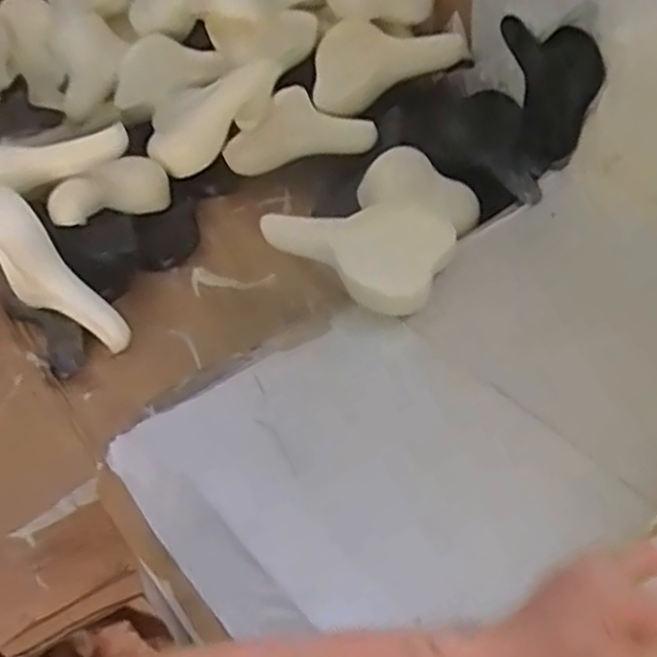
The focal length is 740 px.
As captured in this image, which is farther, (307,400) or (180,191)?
(180,191)

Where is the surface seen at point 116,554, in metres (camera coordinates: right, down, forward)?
(-0.247, 0.273, 0.896)

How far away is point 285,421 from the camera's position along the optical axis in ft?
2.734

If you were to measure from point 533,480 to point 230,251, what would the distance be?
2.172 feet

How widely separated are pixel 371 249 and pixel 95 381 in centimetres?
42.1

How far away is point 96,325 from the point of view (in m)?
1.077

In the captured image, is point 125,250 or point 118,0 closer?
point 125,250

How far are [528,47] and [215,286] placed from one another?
59.1 centimetres

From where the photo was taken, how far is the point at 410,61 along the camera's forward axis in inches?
51.21

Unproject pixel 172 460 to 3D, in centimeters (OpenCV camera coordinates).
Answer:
(-16.3, 14.5, 80.9)

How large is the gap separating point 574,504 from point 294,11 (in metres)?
1.035

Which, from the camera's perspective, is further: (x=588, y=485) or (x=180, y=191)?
(x=180, y=191)

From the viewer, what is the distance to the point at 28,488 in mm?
939

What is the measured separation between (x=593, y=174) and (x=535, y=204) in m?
0.089

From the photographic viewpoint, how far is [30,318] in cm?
112.2

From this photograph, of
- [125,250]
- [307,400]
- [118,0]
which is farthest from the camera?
[118,0]

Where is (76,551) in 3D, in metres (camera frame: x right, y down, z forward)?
(-0.291, 0.266, 0.893)

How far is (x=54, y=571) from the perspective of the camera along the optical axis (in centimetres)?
88.5

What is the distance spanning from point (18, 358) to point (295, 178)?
51.7cm

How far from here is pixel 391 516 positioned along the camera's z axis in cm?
74.2

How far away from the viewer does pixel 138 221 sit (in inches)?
49.14

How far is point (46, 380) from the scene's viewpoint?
1.062 m

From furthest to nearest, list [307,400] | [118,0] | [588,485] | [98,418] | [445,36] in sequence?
[118,0] > [445,36] > [98,418] > [307,400] > [588,485]
